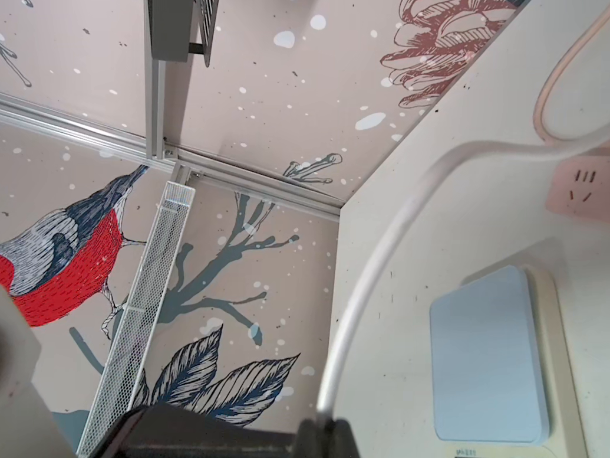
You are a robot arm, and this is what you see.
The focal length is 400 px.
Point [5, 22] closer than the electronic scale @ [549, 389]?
No.
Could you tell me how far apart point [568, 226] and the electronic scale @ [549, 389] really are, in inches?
4.9 in.
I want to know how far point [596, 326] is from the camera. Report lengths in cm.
28.5 cm.
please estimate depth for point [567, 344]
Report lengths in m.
0.305 m.
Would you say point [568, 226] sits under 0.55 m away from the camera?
Yes.
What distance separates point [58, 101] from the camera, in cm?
75.9 cm.
